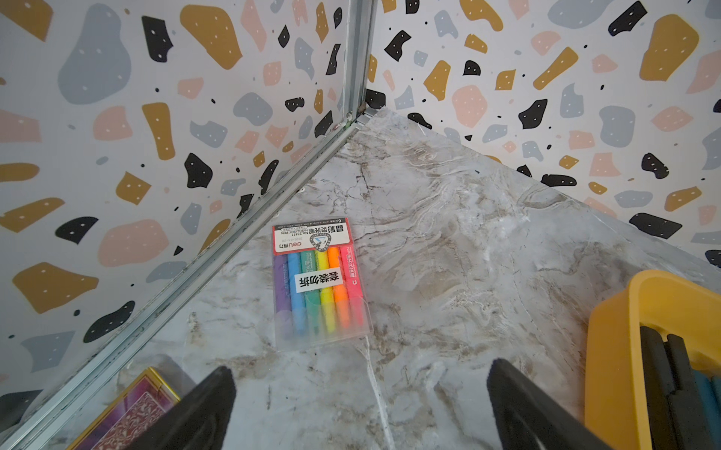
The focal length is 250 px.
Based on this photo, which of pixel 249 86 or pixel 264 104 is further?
pixel 264 104

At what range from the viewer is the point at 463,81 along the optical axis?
0.383 metres

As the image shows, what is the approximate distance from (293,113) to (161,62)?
18.1 cm

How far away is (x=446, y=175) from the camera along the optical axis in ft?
1.298

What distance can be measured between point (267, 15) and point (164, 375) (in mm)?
348

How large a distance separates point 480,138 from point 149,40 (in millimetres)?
436

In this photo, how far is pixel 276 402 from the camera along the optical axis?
0.225 metres

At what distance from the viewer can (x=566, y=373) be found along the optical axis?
26.2 cm

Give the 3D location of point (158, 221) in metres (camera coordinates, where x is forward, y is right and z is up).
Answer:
(0.267, -0.209, 0.013)

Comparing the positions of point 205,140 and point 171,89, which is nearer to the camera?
point 171,89

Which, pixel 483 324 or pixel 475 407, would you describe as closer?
pixel 475 407

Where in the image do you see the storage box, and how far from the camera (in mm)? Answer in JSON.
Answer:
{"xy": [625, 330], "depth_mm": 223}

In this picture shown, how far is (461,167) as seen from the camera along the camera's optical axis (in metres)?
0.407

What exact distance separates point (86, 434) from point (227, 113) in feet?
0.947

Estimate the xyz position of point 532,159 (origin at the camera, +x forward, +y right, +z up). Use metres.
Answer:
(0.406, 0.284, 0.113)

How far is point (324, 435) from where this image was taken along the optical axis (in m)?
0.216

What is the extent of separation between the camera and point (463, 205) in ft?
1.205

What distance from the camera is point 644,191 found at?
0.359 metres
